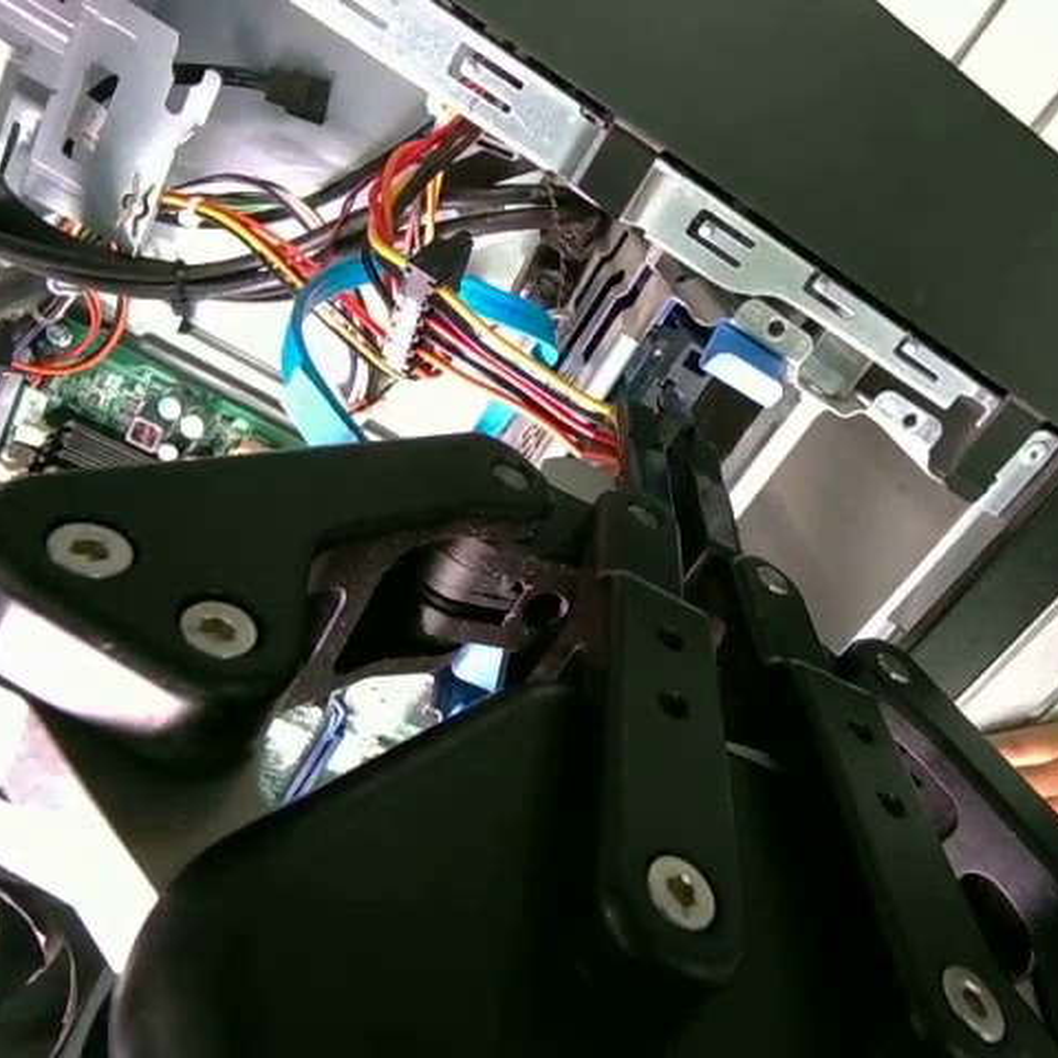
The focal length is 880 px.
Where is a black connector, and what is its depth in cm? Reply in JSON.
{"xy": [300, 93], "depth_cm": 28.1}
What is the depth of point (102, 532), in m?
0.07
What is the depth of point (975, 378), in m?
0.17
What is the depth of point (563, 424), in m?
0.17
